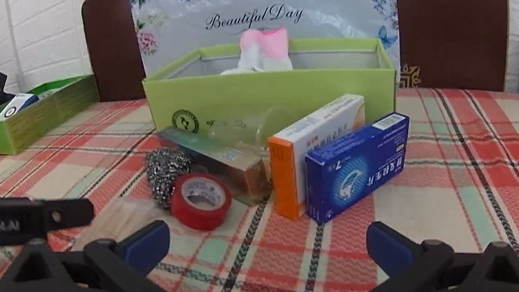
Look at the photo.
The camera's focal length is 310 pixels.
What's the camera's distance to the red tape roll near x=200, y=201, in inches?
9.0 in
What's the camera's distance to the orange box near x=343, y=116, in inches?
9.8 in
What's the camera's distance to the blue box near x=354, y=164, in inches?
8.6 in
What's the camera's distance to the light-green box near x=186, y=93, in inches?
12.9 in
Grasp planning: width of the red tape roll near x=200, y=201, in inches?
1.8 in
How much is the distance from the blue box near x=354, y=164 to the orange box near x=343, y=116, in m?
0.049 m
